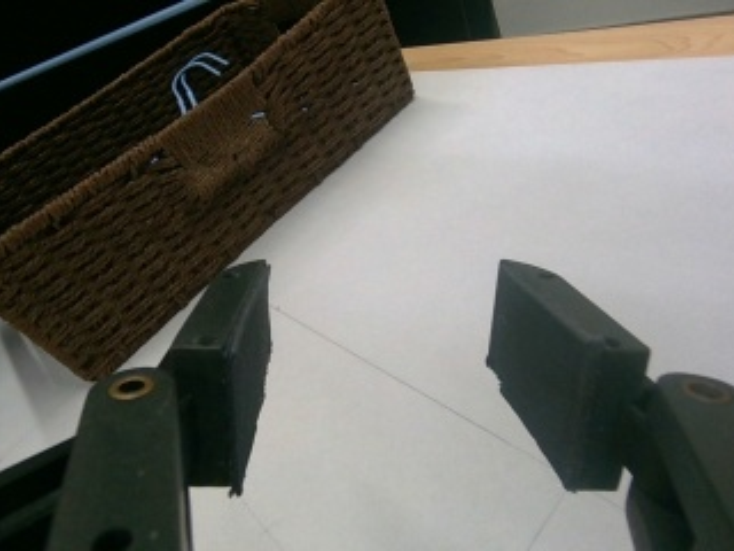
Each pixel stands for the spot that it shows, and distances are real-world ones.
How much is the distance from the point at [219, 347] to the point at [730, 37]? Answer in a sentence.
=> It's about 461 mm.
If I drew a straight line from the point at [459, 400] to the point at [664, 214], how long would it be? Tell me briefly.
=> About 142 mm.
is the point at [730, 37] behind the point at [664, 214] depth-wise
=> yes
